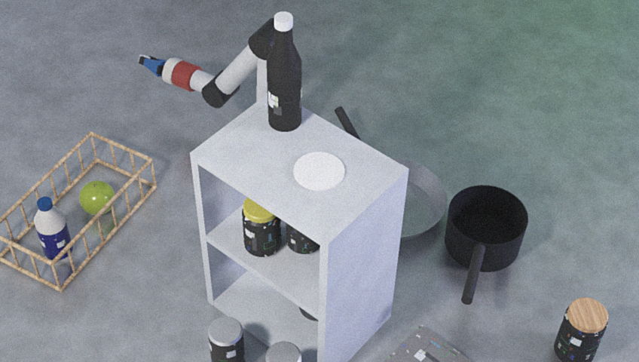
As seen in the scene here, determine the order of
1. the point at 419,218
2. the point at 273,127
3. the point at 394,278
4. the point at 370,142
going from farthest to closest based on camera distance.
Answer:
the point at 370,142 → the point at 419,218 → the point at 394,278 → the point at 273,127

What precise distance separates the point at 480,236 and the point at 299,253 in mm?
512

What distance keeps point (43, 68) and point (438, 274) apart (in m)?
1.175

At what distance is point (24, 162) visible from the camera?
2.236m

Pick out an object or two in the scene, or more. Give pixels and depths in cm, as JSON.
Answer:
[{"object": "pot", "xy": [486, 225], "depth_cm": 212.0}, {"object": "coaster", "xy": [319, 171], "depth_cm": 161.8}]

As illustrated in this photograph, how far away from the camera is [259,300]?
1.958 meters

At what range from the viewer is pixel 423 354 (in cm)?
187.4

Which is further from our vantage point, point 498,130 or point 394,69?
point 394,69

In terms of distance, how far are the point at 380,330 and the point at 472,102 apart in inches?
28.93

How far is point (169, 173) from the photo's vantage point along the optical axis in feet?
7.277

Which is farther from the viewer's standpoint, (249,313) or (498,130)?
(498,130)

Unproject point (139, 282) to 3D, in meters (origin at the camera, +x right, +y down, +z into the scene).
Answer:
(-0.380, 0.214, 2.005)

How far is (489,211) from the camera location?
2133 mm

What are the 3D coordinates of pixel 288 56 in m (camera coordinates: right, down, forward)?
(-0.051, -0.206, 1.574)

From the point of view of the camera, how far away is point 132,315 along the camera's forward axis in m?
1.948

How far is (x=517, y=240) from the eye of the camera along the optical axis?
198.4 cm

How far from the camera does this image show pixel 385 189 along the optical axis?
1.597 metres

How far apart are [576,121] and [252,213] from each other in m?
1.033
